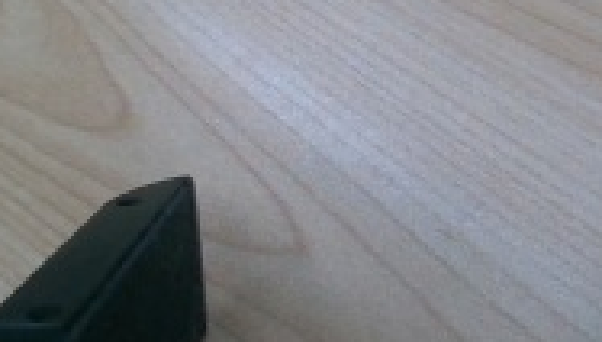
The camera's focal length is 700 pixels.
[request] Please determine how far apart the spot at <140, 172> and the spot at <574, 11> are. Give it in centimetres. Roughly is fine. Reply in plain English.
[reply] The distance separating the spot at <140, 172> and the spot at <574, 11> is roughly 9 centimetres.
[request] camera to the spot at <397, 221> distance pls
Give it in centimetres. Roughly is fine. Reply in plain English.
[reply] The scene depth at the spot at <397, 221> is 11 centimetres.
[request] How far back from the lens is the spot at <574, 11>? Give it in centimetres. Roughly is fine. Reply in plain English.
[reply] From the lens, the spot at <574, 11> is about 13 centimetres away.
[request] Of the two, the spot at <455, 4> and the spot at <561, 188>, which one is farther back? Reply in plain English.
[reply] Between the spot at <561, 188> and the spot at <455, 4>, the one that lies farther from the camera is the spot at <455, 4>.
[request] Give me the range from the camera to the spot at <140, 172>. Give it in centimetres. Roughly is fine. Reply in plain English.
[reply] Looking through the camera, the spot at <140, 172> is about 12 centimetres away.
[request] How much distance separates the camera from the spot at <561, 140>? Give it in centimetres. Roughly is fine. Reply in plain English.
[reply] The distance between the lens and the spot at <561, 140> is 12 centimetres.
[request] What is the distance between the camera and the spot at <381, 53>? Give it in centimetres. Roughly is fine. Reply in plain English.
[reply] The distance between the lens and the spot at <381, 53> is 13 centimetres.
